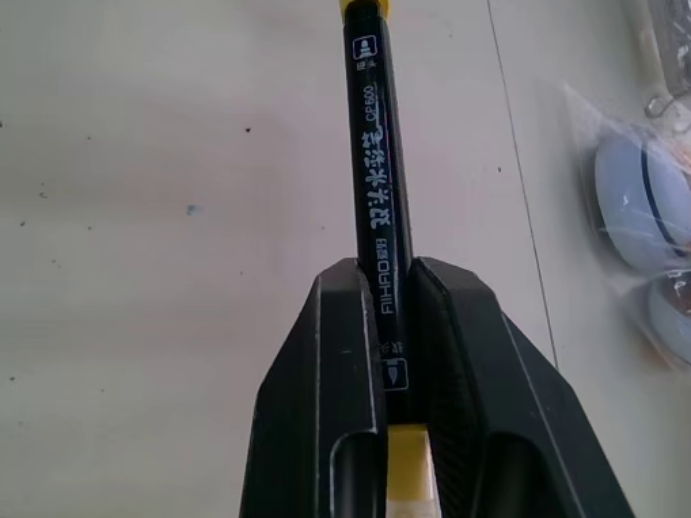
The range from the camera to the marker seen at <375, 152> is 10.0 cm.
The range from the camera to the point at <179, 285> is 16.0 cm.
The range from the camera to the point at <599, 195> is 37.3 cm.
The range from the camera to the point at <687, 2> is 51.4 cm.
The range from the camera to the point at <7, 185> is 13.4 cm.
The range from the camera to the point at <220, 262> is 17.1 cm.
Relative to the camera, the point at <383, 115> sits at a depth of 10.3 cm.
